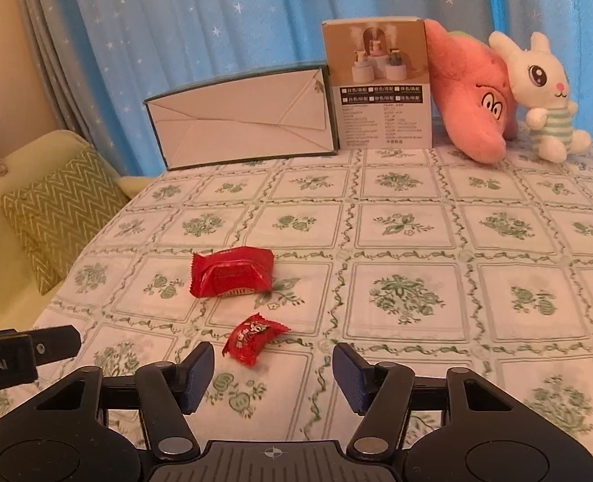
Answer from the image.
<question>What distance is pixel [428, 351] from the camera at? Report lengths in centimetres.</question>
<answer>Approx. 18.9 cm.</answer>
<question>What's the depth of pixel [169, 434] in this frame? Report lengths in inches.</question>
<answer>Approx. 2.2 in.</answer>
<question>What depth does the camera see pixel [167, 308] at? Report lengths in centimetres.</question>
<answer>Approx. 25.8 cm.</answer>
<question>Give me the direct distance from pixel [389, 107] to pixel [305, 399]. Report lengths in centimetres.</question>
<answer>Approx. 38.1 cm.</answer>
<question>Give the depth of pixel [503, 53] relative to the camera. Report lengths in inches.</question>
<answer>Approx. 13.4 in.</answer>
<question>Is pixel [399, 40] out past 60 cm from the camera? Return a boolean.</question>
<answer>False</answer>
